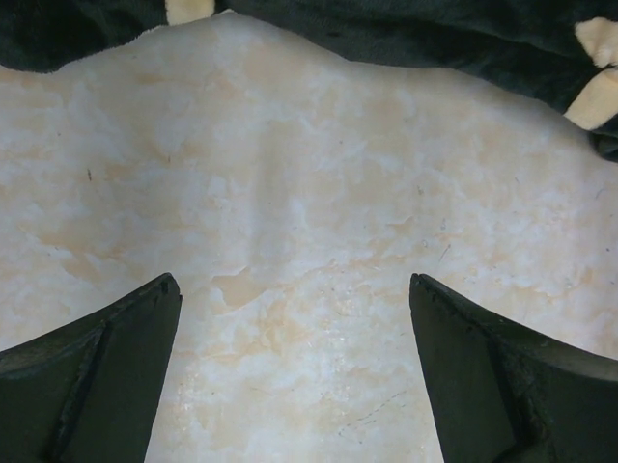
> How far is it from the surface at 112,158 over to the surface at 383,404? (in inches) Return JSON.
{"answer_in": 11.6}
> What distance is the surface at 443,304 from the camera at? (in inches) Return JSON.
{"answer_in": 4.6}
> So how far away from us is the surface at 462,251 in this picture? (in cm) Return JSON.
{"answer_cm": 38.0}
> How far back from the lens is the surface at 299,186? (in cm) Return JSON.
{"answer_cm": 33.4}
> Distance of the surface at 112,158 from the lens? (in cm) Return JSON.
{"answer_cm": 29.2}
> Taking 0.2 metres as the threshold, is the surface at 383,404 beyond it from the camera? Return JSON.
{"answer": true}
